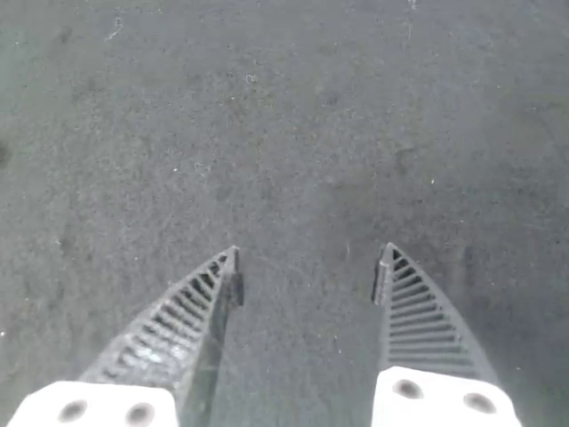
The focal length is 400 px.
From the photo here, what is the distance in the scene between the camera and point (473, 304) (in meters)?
0.160

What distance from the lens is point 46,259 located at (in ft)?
0.681

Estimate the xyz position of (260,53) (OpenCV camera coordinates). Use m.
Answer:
(-0.010, -0.080, 0.211)

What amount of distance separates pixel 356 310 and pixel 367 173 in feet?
0.199

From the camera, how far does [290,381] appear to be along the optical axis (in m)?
0.167

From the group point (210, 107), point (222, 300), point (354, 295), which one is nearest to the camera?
point (222, 300)

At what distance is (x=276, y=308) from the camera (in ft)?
0.579

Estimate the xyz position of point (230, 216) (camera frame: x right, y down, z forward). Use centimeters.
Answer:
(-2.3, 0.4, 19.2)

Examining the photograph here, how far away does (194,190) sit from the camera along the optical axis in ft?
0.654

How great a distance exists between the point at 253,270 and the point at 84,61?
16.1cm

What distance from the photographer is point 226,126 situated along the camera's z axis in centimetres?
20.5

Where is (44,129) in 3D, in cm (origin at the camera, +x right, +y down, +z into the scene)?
(-13.3, -4.4, 23.0)

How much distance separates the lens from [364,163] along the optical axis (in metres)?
0.185

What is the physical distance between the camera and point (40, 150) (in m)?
0.226

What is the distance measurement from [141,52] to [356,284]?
6.79 inches

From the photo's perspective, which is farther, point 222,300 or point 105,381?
point 222,300

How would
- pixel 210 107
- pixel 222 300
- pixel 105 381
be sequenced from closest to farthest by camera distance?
pixel 105 381 → pixel 222 300 → pixel 210 107

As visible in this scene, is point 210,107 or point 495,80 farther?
point 210,107

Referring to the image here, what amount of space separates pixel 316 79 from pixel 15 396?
8.30 inches

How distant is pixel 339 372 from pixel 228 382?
0.047 metres

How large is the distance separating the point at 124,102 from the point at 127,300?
107 mm

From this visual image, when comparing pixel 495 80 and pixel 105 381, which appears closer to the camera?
pixel 105 381

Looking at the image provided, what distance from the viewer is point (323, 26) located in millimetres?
208
